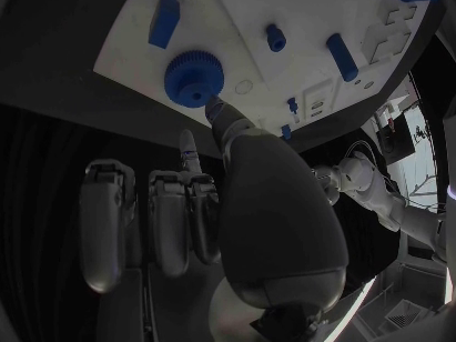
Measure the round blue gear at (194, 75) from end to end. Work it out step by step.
Real size ≈ 4.8 cm
Edge pixels: (194, 51), (194, 107)
Size in the image = 107 − 51 = 56 px
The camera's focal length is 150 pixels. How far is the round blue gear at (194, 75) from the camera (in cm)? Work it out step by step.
Distance = focal length × real size / size in the image = 150 × 4.8 / 56 = 12.9 cm
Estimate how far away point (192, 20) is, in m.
0.093
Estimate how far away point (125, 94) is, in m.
0.142
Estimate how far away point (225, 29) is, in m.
0.106
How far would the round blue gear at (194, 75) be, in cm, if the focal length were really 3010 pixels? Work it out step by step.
Distance = focal length × real size / size in the image = 3010 × 4.8 / 56 = 258.0 cm
